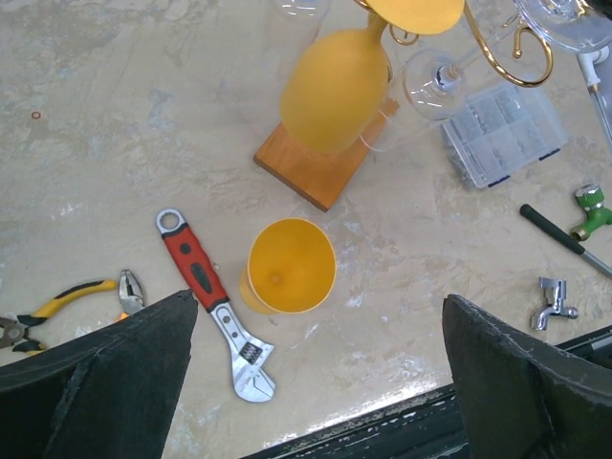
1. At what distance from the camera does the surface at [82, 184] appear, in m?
Maybe 0.507 m.
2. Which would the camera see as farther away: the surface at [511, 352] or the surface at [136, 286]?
The surface at [136, 286], by depth.
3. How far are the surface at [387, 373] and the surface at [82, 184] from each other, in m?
My estimate is 0.444 m.
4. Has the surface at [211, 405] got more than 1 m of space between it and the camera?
no
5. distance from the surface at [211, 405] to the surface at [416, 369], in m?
Close to 0.265 m.
